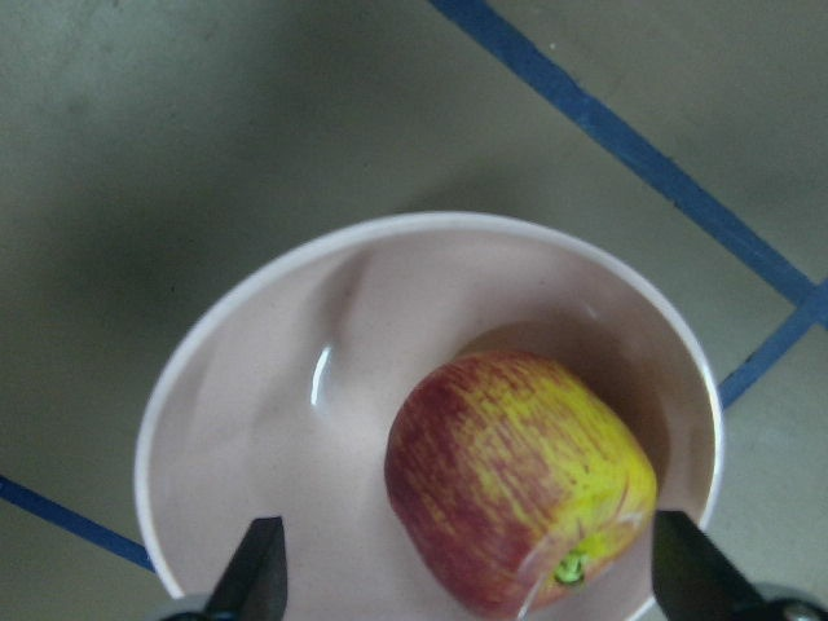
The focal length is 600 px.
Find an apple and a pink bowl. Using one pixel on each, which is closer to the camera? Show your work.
Apple: at (518, 479), depth ≈ 15.4 cm
Pink bowl: at (258, 427), depth ≈ 19.9 cm
Depths: 15.4 < 19.9
Closer: apple
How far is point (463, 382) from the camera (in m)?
0.168
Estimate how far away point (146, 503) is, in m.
0.159
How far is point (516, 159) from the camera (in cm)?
19.5
